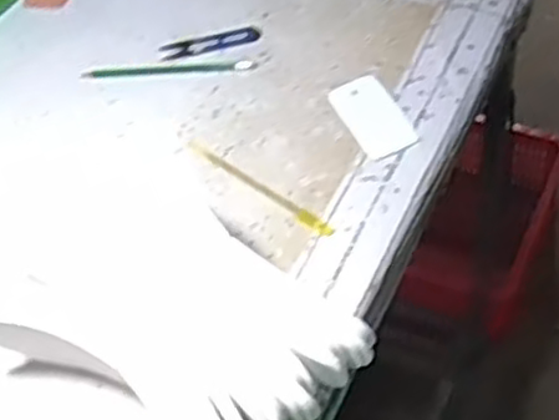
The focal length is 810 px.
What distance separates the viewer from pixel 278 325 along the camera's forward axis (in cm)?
59.6

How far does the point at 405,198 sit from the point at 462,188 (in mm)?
850

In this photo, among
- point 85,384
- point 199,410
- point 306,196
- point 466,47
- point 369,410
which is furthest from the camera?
point 369,410

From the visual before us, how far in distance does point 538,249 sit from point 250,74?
3.047 feet

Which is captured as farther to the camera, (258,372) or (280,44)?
(280,44)

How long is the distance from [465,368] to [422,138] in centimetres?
87.7

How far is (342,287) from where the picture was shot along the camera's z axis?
2.210 feet

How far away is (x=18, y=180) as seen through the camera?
2.679 feet

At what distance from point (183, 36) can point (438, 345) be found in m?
0.852

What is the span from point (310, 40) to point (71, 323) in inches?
16.27

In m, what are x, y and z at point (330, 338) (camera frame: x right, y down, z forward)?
(0.037, 0.094, 0.588)

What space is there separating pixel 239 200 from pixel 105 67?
259 millimetres

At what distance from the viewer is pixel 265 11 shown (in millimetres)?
912

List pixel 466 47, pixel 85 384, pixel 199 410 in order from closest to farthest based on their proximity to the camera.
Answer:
pixel 199 410 < pixel 85 384 < pixel 466 47

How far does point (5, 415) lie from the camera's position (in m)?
0.655

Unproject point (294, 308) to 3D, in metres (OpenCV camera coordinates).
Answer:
(0.011, 0.074, 0.605)

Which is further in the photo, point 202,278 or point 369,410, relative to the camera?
point 369,410

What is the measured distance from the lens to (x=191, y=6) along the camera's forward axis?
94.9 cm

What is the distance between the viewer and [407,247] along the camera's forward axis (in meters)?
0.705

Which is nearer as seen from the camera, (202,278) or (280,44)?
(202,278)

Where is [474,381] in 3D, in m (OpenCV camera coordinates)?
(0.374, 0.330, 1.513)

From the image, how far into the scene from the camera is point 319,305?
2.029 feet

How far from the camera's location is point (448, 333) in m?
1.530
